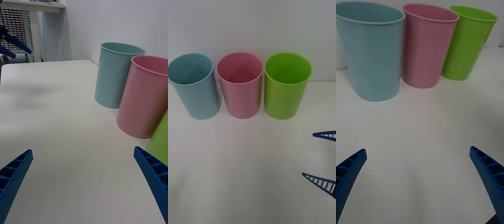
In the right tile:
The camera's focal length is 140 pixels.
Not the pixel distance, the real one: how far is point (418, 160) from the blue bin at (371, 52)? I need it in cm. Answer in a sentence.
The estimated distance from the blue bin at (371, 52) to point (418, 160) is 27.5 centimeters.
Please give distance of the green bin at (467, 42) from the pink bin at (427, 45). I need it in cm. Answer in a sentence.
The distance of the green bin at (467, 42) from the pink bin at (427, 45) is about 16.2 centimeters.
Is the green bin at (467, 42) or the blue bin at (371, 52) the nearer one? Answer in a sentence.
Of the green bin at (467, 42) and the blue bin at (371, 52), the lower depth value goes to the blue bin.
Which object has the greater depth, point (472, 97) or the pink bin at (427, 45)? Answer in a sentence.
Of point (472, 97) and the pink bin at (427, 45), the one with the larger depth is point (472, 97).
